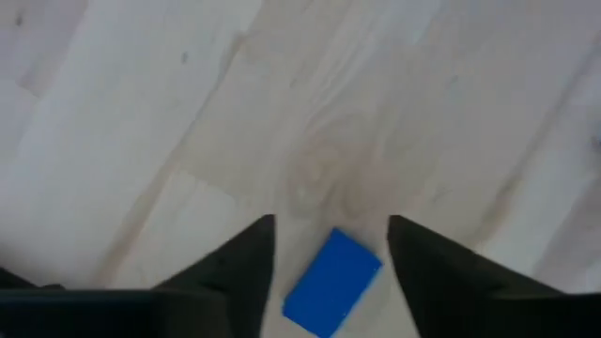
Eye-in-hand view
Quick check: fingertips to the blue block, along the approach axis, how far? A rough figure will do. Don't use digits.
fifty-six millimetres
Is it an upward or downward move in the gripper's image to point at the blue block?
down
